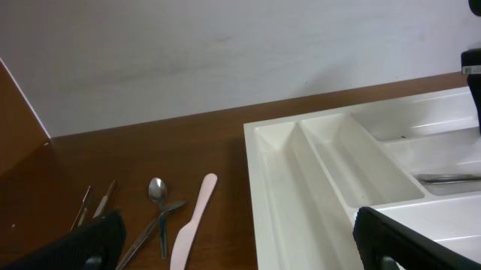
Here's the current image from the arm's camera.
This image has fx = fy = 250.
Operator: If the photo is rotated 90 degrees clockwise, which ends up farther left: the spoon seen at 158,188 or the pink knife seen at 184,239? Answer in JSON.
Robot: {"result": "the pink knife"}
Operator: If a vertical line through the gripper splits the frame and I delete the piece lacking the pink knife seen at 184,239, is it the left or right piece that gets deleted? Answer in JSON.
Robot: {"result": "right"}
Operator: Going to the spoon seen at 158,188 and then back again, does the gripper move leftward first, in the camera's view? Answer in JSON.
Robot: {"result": "yes"}
